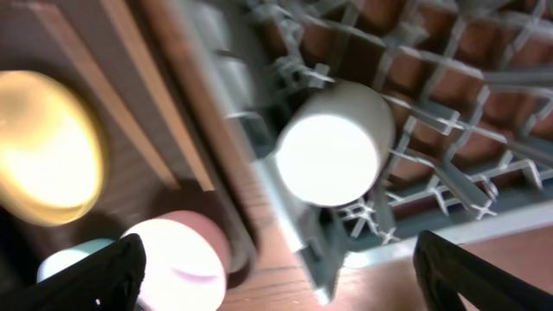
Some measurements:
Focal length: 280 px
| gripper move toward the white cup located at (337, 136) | 3.4 cm to the right, then 1.6 cm up, then 7.1 cm forward |
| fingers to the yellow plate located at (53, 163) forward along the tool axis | 23.9 cm |
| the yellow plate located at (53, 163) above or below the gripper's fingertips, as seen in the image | Above |
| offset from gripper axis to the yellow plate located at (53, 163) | 27.9 cm to the left, then 8.5 cm down |
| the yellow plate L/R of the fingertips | Left |
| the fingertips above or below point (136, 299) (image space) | Above |
